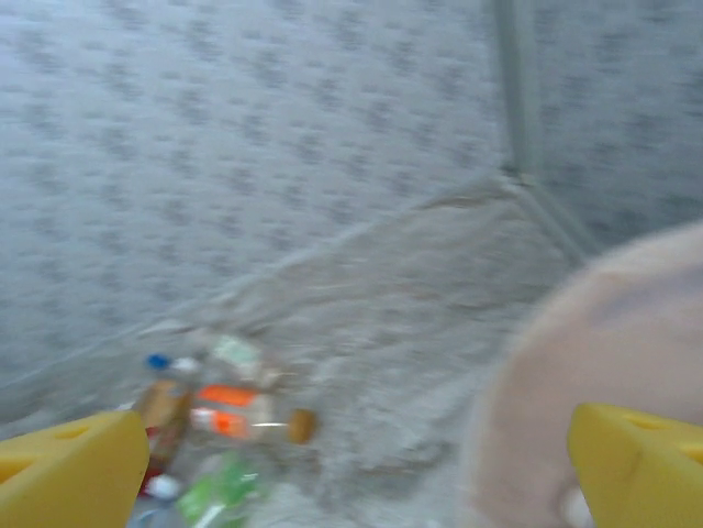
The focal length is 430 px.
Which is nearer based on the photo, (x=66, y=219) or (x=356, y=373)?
(x=356, y=373)

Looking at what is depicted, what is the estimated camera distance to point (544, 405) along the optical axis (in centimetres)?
20.2

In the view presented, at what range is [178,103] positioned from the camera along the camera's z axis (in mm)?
567

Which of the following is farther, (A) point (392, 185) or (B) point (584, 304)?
(A) point (392, 185)

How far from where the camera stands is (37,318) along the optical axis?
745 mm

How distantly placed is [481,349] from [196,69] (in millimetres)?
501

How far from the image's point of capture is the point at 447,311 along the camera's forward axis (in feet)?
1.870

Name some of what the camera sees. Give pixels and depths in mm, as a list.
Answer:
- bottles (220, 418): 520 mm
- bin (615, 363): 232 mm

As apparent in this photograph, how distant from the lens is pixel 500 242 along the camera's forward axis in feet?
2.020

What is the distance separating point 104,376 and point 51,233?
0.839ft

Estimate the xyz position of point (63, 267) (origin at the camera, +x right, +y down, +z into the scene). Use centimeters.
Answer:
(-47.1, 0.5, 69.1)

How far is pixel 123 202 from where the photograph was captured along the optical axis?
2.103ft

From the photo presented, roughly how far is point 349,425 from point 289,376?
4.75 inches

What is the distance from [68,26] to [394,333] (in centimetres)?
53.7

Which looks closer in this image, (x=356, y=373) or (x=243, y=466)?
(x=243, y=466)

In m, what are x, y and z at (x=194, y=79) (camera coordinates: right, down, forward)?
(-0.205, -0.239, 0.552)

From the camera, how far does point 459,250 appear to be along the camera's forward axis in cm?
63.3

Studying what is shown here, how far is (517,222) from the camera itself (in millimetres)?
627
